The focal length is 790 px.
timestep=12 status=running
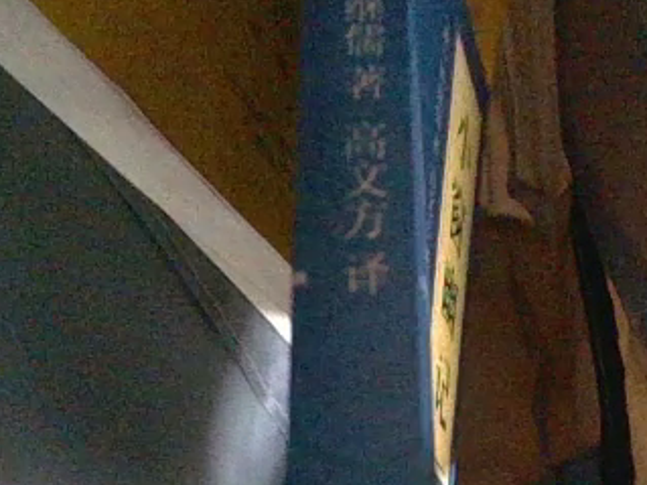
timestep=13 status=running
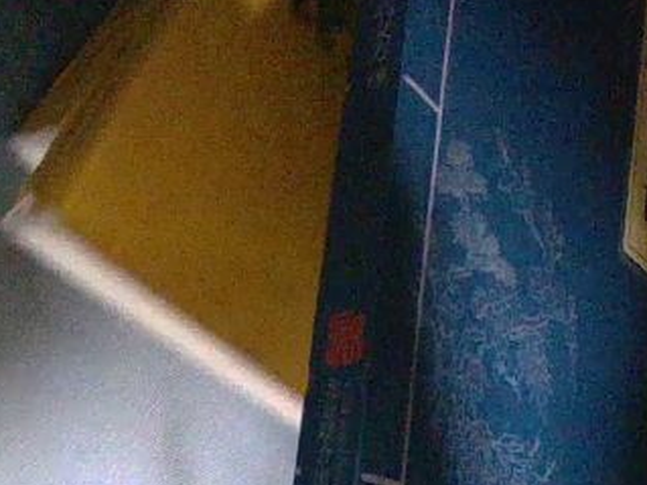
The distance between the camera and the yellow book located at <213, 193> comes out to 0.109 m.
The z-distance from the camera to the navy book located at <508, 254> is 0.115 m.
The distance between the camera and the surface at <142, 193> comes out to 0.101 m.
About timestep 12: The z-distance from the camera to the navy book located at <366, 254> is 0.068 m.
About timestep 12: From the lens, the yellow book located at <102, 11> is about 0.109 m away.
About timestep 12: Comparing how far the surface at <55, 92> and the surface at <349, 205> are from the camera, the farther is the surface at <55, 92>.
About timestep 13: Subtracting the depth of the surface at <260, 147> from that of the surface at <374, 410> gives -0.028 m.
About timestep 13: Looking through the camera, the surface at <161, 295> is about 0.103 m away.
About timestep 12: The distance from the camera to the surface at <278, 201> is 0.147 m.
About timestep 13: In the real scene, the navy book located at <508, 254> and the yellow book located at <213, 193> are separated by 0.043 m, point to point.
